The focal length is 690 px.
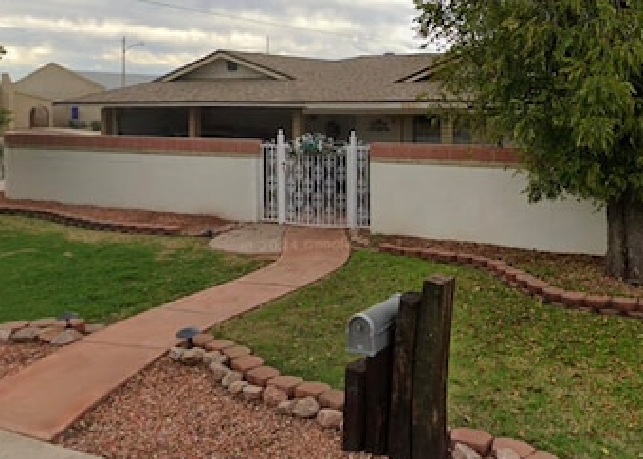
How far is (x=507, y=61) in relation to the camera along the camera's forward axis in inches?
252

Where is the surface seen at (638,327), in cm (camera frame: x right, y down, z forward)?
(274, 84, 584)

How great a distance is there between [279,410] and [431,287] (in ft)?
4.51

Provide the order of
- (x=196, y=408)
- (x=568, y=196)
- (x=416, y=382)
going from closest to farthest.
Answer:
(x=416, y=382) < (x=196, y=408) < (x=568, y=196)

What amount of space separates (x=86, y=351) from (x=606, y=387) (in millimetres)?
3843

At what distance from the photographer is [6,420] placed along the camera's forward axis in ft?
14.3

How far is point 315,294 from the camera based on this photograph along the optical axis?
6.87 m

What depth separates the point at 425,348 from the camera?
3.57 meters

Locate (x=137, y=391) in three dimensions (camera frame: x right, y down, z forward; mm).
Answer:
(-1237, 1094, 4721)

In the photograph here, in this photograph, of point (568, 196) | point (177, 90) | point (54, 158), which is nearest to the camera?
point (568, 196)

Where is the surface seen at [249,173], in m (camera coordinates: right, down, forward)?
(-1.17, -0.92, 11.32)

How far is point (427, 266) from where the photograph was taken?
8.07m

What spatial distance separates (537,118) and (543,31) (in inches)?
32.5

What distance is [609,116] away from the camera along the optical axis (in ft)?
18.9

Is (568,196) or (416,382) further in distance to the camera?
(568,196)

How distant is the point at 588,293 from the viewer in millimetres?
6596

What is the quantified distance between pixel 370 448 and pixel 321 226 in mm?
7001

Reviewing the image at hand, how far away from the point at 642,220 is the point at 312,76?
45.7 feet

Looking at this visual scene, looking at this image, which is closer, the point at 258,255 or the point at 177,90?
the point at 258,255

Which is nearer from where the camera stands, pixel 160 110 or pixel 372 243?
pixel 372 243

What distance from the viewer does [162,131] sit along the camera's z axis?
23041 mm

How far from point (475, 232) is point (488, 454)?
575cm

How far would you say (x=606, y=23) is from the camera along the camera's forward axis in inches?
215
